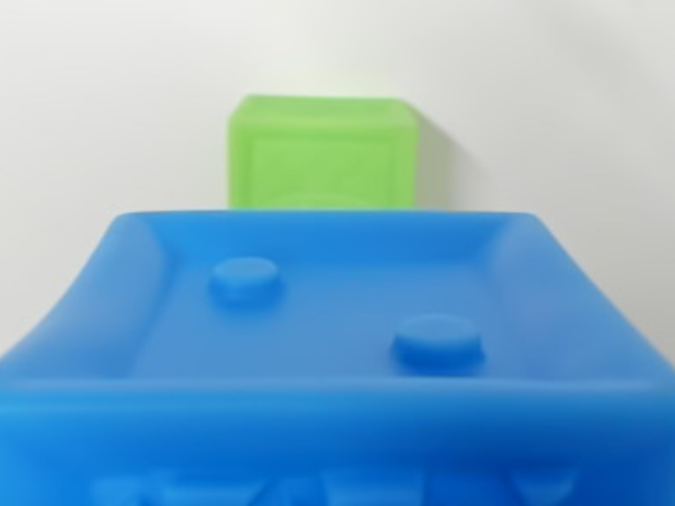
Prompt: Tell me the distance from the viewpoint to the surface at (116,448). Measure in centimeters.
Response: Around 6.8 cm

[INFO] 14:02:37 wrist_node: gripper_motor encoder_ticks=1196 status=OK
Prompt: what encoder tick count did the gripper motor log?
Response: The gripper motor logged 1196 encoder ticks.

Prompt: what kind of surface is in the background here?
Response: It's a plain, off-white surface.

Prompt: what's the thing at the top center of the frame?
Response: It's a light green block with rounded edges.

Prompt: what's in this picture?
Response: A blue block with two raised bumps on top fills the foreground, with a smaller-looking green block behind it on a plain white surface.

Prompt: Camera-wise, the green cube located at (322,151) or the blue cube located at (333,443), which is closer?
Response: The blue cube

